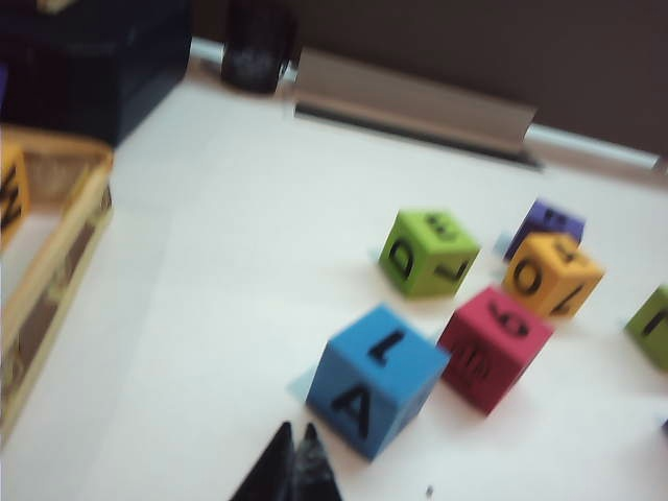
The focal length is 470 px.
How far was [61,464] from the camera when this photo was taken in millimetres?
212

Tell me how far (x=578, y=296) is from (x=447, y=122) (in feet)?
1.302

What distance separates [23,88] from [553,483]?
0.446 metres

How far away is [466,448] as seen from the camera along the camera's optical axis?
27.7cm

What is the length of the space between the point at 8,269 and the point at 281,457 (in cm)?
27.9

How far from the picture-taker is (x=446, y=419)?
28.9cm

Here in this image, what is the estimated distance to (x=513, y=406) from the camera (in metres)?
0.312

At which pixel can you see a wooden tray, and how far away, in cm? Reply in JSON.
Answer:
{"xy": [42, 261], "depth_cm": 24.0}

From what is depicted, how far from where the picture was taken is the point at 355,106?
0.679 metres

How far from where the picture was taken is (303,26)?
650mm

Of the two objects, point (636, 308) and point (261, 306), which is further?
point (636, 308)

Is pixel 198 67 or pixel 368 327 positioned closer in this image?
pixel 368 327

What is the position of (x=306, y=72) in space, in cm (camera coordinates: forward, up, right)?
(65.2, 24.6, -5.0)

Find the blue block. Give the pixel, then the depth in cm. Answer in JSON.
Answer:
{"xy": [375, 378], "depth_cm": 23.0}

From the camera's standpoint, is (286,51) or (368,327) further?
(286,51)

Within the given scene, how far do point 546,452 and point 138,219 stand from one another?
1.050 feet

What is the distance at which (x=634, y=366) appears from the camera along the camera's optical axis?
38.1 centimetres

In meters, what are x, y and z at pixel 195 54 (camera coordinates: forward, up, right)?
(0.670, 0.277, -0.207)

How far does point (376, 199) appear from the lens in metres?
0.481
